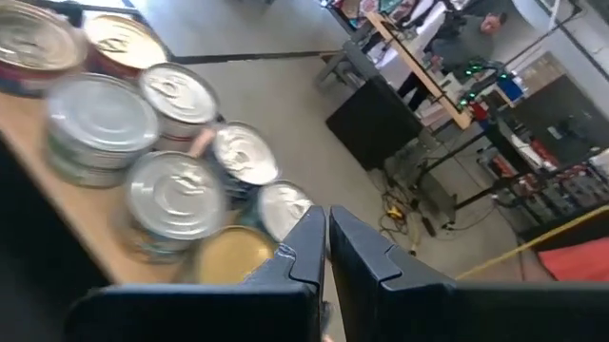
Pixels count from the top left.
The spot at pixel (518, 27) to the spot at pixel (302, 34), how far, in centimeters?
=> About 229.7 centimeters
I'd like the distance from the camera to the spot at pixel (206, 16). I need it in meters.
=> About 2.674 meters
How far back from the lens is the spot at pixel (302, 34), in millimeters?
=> About 3841 millimeters
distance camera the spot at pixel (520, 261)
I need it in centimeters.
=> About 391.8 centimeters
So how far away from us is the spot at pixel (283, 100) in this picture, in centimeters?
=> About 270.9 centimeters
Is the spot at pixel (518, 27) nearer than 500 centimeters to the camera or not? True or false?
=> True
